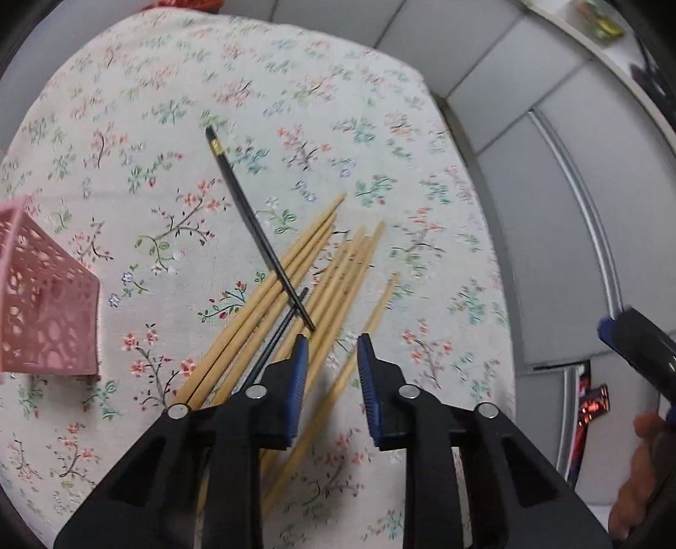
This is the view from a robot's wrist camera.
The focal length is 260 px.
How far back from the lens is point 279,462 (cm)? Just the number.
13.5
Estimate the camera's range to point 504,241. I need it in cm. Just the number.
68.2
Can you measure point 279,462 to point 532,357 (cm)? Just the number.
72.8
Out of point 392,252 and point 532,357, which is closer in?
point 392,252
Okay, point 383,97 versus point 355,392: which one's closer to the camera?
point 355,392
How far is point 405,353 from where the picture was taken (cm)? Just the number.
18.8
